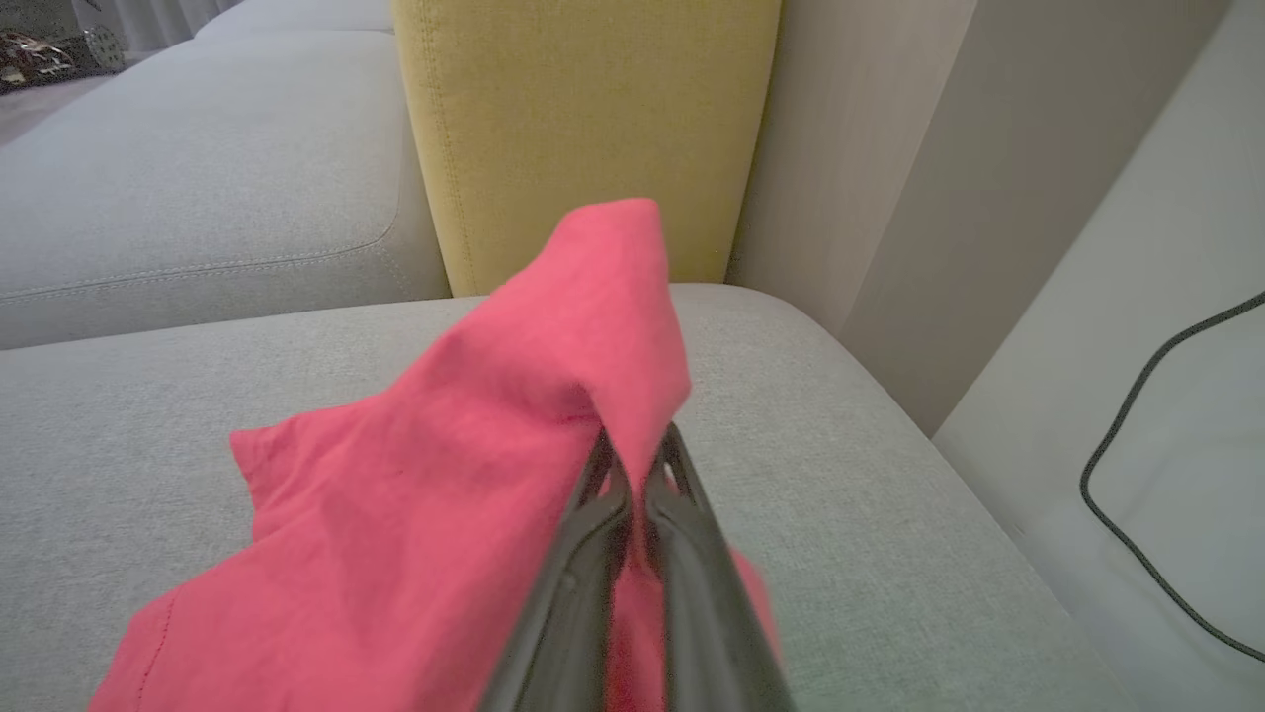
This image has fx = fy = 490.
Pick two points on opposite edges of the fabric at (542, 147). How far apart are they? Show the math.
Physical span ≈ 29.6 cm
Opposite edges: (419, 147), (753, 147)
Apparent span = 753 - 419 = 334 px
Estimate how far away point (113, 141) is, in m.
0.544
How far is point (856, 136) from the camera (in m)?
0.376
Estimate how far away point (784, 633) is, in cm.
19.5
